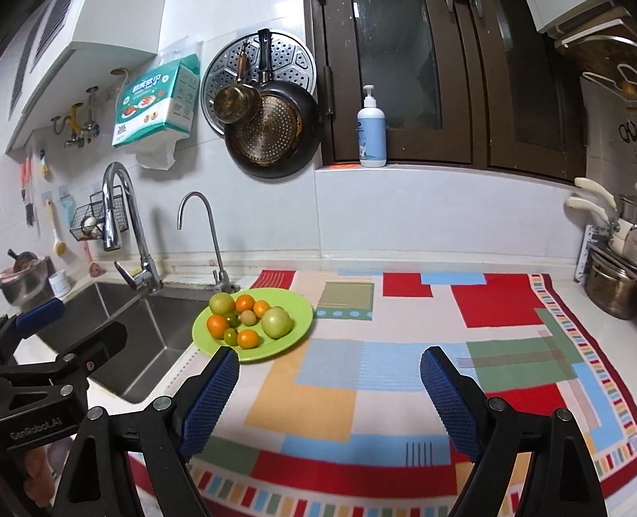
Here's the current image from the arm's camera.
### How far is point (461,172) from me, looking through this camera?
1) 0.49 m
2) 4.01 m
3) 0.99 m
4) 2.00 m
1

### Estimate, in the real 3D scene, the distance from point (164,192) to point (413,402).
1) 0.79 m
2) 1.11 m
1

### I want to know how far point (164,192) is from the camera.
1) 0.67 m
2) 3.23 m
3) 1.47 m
1

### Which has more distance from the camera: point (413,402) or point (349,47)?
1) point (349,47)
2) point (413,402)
1

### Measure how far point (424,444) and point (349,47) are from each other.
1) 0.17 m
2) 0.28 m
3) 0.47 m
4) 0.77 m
4

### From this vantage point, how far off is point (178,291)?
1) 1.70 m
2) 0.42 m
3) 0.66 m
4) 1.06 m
3

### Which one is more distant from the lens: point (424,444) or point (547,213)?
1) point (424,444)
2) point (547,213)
2

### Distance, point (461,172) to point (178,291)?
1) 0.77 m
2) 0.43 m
1

